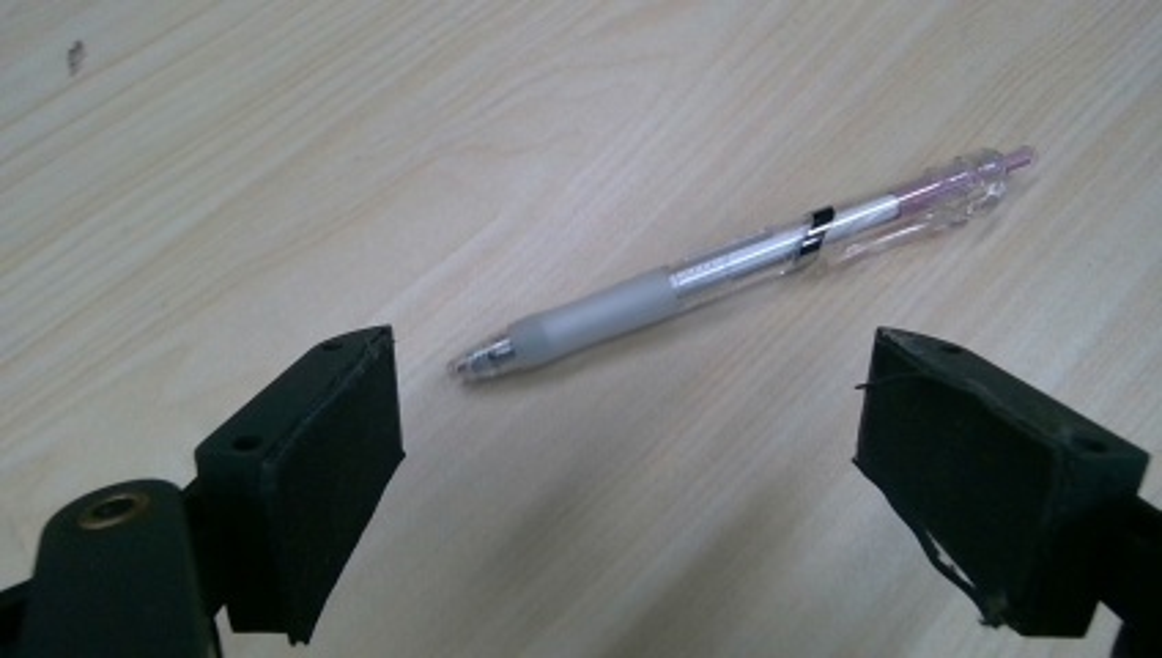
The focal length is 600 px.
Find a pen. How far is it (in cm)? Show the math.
Pixel: (848, 231)
Edge pixels: (456, 376), (1032, 163)
Span in pixels = √((1032 - 456)² + (376 - 163)²) = 614 px
True span ≈ 15.7 cm
Distance from the camera = focal length × true span / span in pixels = 600 × 15.7 / 614 = 15.3 cm
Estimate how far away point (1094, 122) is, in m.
0.156
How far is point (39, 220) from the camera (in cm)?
17.6
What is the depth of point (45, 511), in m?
0.143
